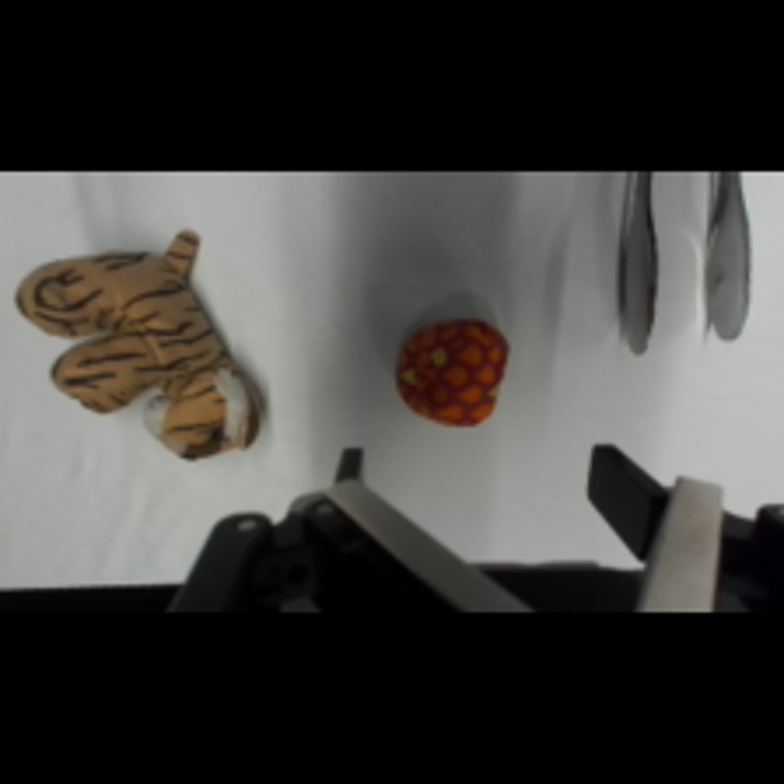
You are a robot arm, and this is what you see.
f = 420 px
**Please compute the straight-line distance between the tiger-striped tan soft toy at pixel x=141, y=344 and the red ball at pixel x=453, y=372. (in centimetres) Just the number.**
16.6

